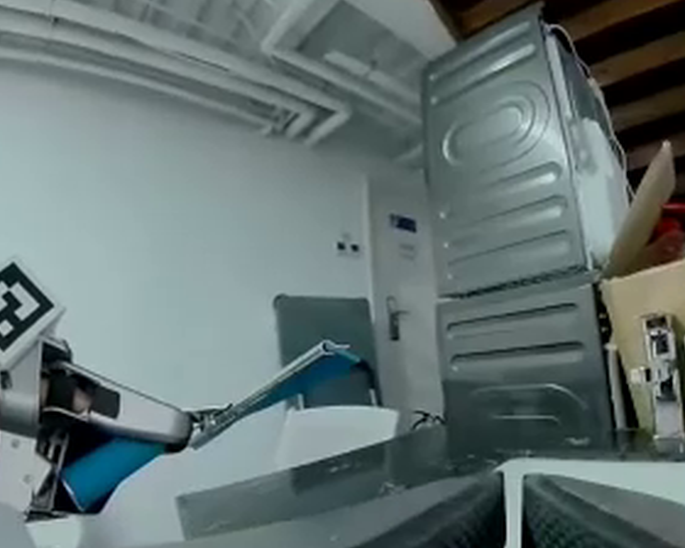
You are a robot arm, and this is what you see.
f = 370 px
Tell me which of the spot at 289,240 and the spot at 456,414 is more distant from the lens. spot at 289,240
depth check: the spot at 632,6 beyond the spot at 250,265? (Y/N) N
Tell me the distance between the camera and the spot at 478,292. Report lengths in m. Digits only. 1.02
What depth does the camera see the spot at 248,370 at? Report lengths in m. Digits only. 2.41
